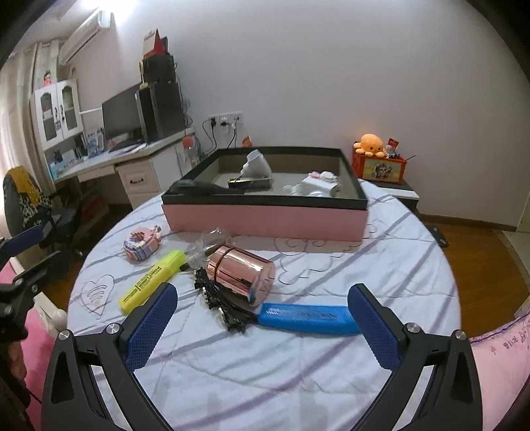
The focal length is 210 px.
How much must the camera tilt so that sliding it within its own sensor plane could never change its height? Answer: ~57°
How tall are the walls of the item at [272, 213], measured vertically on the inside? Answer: ~5.1 centimetres
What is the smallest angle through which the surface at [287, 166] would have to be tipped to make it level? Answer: ~67°
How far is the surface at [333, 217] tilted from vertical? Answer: ~2°
